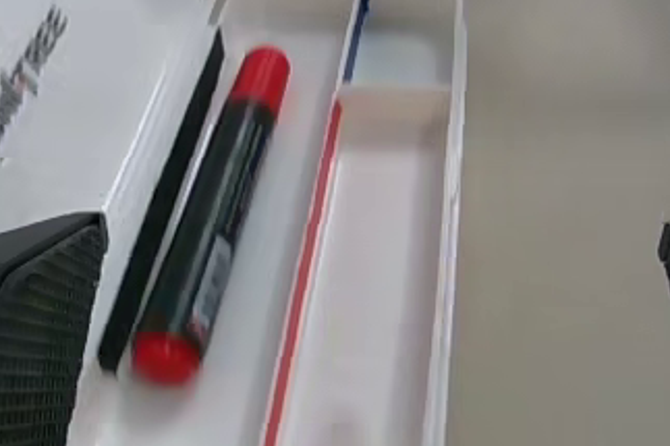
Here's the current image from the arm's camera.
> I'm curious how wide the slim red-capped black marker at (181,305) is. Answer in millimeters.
15mm
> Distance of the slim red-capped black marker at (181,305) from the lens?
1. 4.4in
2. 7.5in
2
